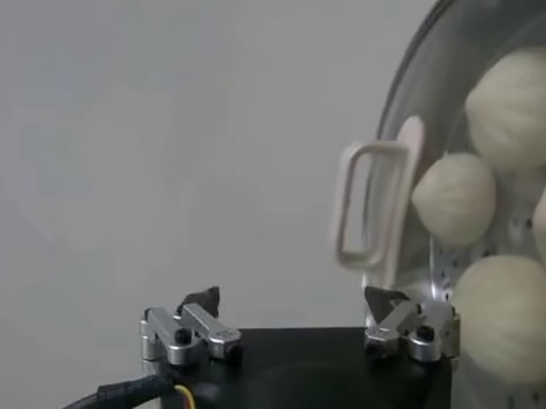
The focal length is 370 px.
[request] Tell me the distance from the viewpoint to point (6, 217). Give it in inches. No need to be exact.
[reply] roughly 21 inches
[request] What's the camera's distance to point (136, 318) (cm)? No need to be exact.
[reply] roughly 56 centimeters
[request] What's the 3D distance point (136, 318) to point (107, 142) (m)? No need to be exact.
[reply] roughly 0.27 meters
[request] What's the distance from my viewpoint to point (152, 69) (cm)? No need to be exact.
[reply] roughly 53 centimeters
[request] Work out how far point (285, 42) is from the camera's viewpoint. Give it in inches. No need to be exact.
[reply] roughly 21 inches
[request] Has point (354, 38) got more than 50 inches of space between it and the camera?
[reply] no
